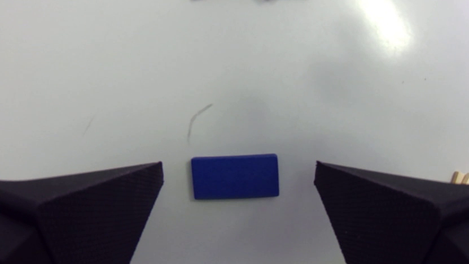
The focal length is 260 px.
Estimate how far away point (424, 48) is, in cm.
12.5
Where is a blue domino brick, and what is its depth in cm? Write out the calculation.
Pixel: (229, 176)
Edge pixels: (192, 179), (277, 175)
Apparent span = √((277 - 192)² + (179 - 175)²) = 85 px
Real span ≈ 4.2 cm
Depth = focal length · real span / apparent span = 260 · 4.2 / 85 = 12.8 cm
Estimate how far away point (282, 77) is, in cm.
12.7
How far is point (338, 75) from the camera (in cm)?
12.6
